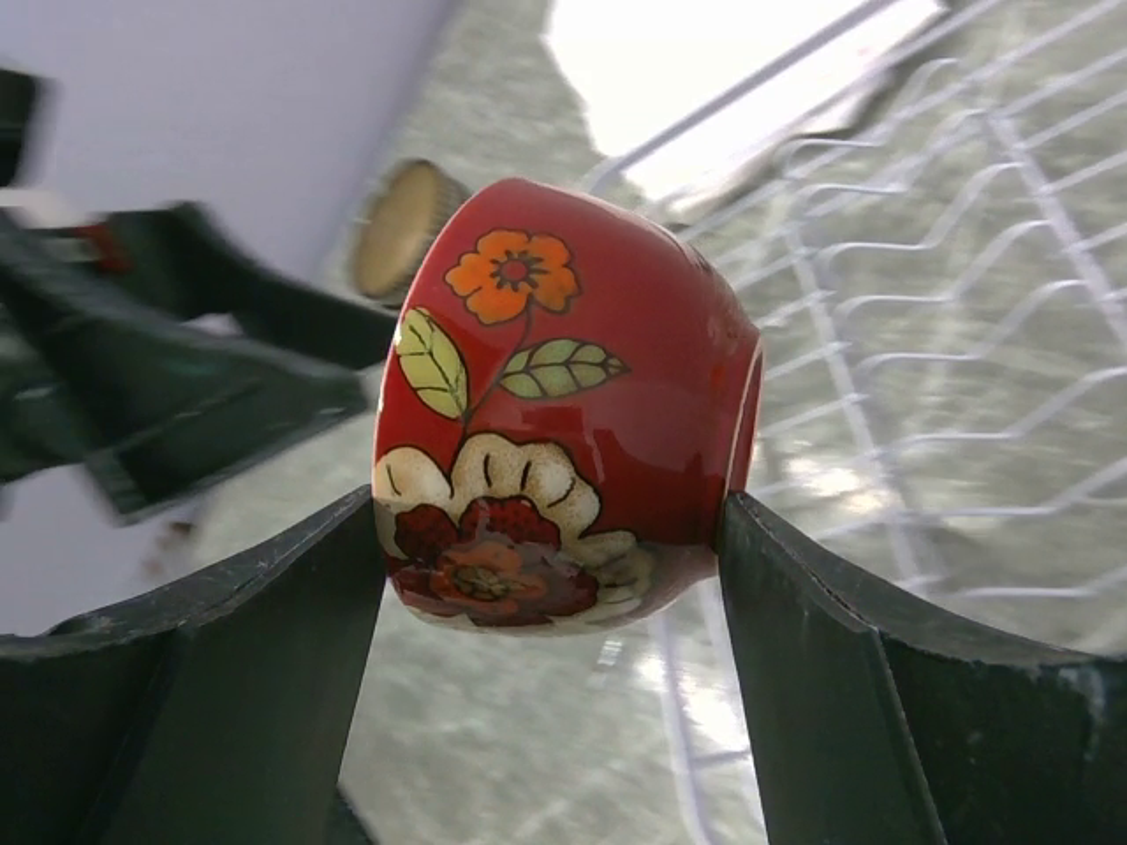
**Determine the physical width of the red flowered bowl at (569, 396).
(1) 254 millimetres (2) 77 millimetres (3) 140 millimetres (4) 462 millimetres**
(2)

